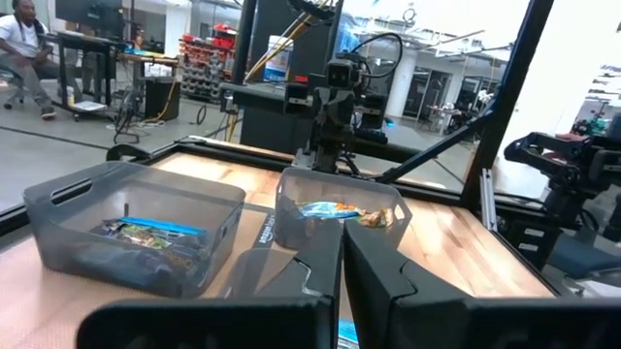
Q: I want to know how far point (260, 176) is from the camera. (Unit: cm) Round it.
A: 76 cm.
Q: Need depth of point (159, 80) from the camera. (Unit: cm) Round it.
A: 370 cm.
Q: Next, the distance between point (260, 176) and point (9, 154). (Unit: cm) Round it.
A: 256 cm.
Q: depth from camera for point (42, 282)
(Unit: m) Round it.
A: 0.33 m.
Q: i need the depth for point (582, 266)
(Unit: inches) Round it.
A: 81 in.
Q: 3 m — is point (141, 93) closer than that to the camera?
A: Nope.
